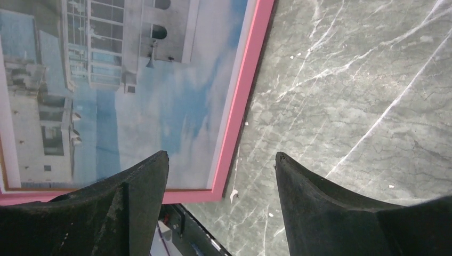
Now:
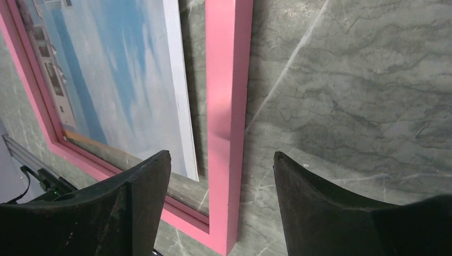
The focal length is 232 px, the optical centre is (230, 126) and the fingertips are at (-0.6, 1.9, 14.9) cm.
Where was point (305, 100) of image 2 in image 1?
[393, 139]
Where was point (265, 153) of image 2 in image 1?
[358, 175]
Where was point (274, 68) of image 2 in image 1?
[372, 117]
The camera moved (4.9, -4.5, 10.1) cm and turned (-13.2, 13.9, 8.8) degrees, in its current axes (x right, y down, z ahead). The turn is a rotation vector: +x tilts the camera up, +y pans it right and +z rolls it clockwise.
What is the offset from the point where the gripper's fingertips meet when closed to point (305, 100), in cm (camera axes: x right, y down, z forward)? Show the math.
In image 1: (393, 139)
Lens distortion: small
Corrected for the turn = (393, 139) rotated by (13.2, -13.9, -8.8) degrees = (319, 68)
Parallax in y = 68 - 100 = -32 px
Pixels from centre = 68 - 126 = -58 px
Depth = (focal length · move down - pixels from centre · move ahead) / parallax = (232 · (-4.5) - (-58) · 10.1) / (-32) = (-1044 - (-585.8)) / (-32) = -458.2 / (-32) = 14.3 cm
Right of the camera = (x - centre x) · depth / focal length = (305 - 230) · 14.3 / 232 = 4.6 cm
Down from the camera = (y - centre y) · depth / focal length = (100 - 126) · 14.3 / 232 = -1.6 cm
Offset = (right, down, depth) - fingertips = (4.6, -1.6, 14.3) - (-0.6, 1.9, 14.9) = (5.2, -3.5, -0.6) cm
Between the fingers? no
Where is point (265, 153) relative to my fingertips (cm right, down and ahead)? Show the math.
In image 1: (358, 175)
Lens distortion: small
Corrected for the turn = (358, 175) rotated by (13.2, -13.9, -8.8) degrees = (292, 105)
Parallax in y = 105 - 153 = -48 px
Pixels from centre = 105 - 126 = -21 px
Depth = (focal length · move down - pixels from centre · move ahead) / parallax = (232 · (-4.5) - (-21) · 10.1) / (-48) = (-1044 - (-212.1)) / (-48) = -831.9 / (-48) = 17.3 cm
Right of the camera = (x - centre x) · depth / focal length = (265 - 230) · 17.3 / 232 = 2.6 cm
Down from the camera = (y - centre y) · depth / focal length = (153 - 126) · 17.3 / 232 = 2.0 cm
Offset = (right, down, depth) - fingertips = (2.6, 2.0, 17.3) - (-0.6, 1.9, 14.9) = (3.2, 0.1, 2.4) cm
Between the fingers? no
